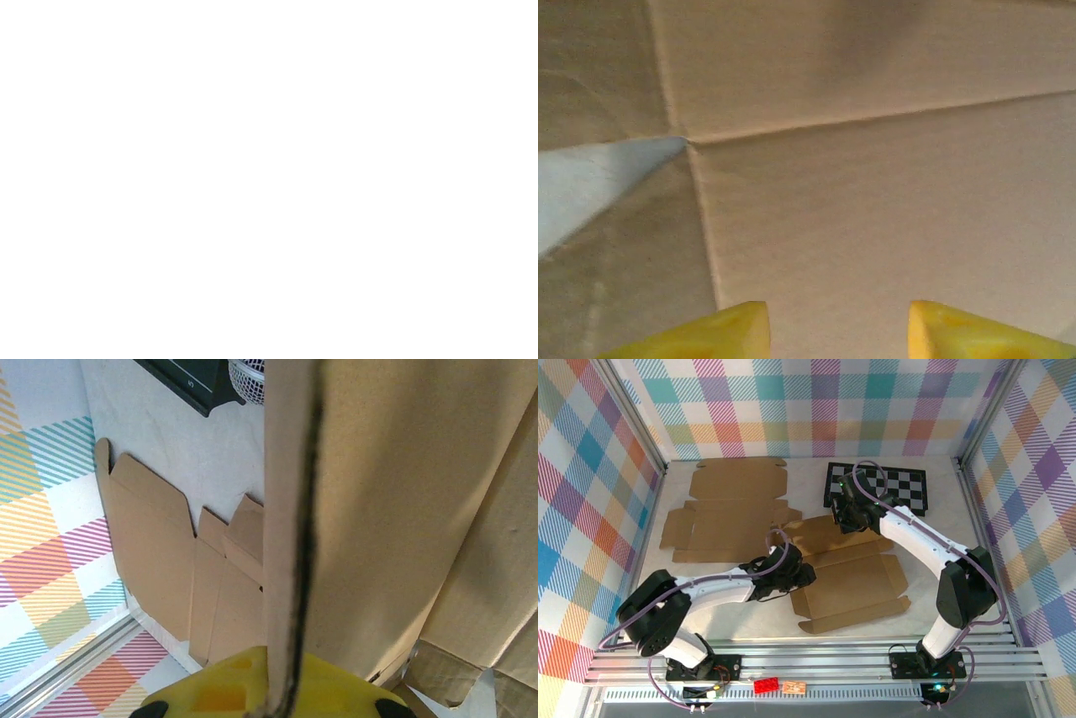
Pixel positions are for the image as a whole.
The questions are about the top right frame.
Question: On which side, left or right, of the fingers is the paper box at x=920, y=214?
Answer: Pretty sure it's right.

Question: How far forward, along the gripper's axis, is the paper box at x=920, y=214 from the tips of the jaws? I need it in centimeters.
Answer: Looks like 7.6 centimeters.

